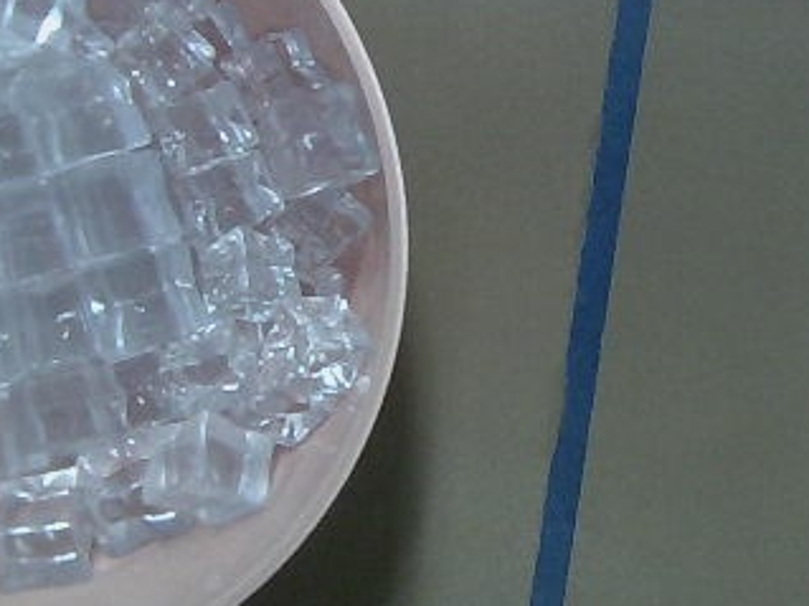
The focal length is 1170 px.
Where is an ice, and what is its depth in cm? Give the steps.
Pixel: (39, 531)
Opposite edges: (26, 478), (48, 587)
Apparent span = sqrt((48 - 26)^2 + (587 - 478)^2) = 111 px
True span: about 2.9 cm
Depth = focal length * true span / apparent span = 1170 * 2.9 / 111 = 30.6 cm
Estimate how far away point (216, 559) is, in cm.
28.6
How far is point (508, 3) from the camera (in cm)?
34.3
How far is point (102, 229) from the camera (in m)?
0.292
